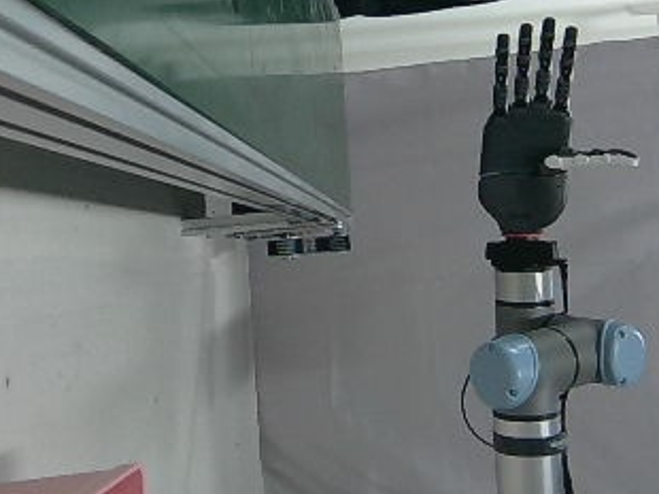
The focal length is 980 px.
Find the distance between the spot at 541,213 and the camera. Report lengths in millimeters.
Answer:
roughly 1237 mm
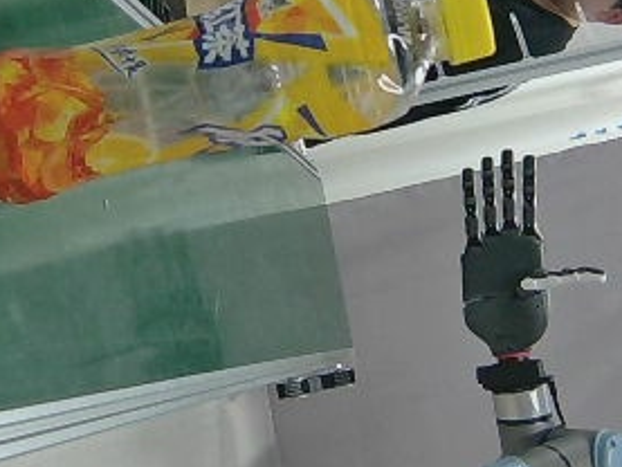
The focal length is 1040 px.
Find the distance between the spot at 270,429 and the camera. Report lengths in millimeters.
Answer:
roughly 1805 mm
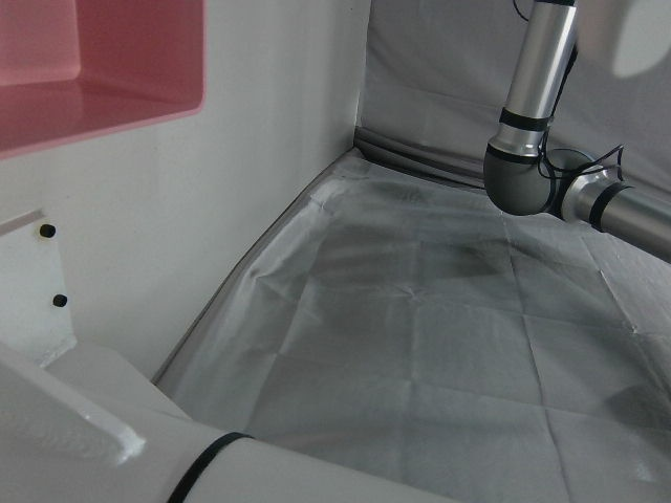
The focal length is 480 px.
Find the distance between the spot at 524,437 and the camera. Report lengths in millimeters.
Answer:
roughly 588 mm
